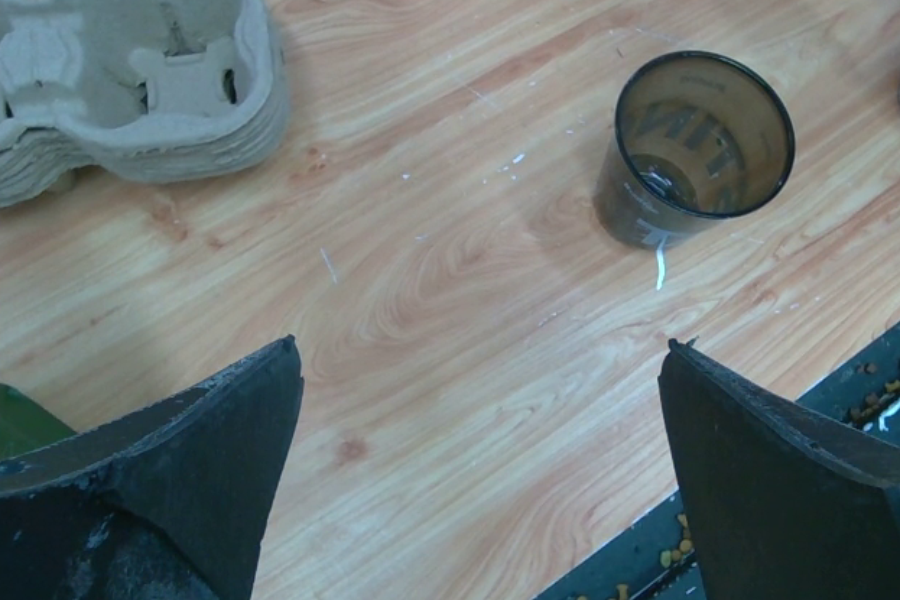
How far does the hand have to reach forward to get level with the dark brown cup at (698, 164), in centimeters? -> 20.5
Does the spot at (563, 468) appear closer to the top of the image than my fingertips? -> no
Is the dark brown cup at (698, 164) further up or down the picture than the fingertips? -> up
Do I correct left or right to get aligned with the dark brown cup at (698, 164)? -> right
